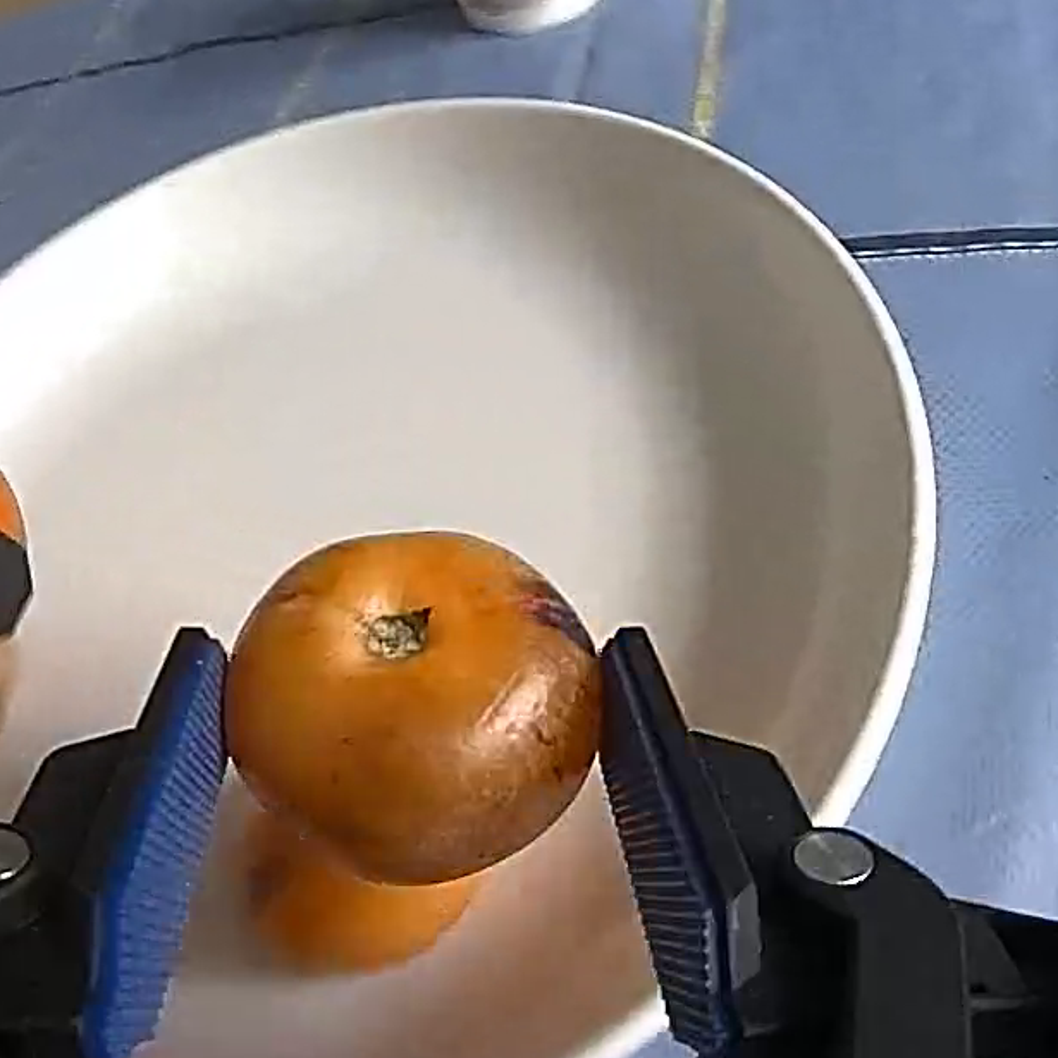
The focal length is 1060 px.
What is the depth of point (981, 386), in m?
0.203
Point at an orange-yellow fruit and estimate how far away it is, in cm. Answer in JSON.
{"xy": [413, 687], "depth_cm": 10.8}
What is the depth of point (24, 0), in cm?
130.5
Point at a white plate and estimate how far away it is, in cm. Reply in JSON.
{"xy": [547, 329], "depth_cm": 24.6}
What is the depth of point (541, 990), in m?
0.133
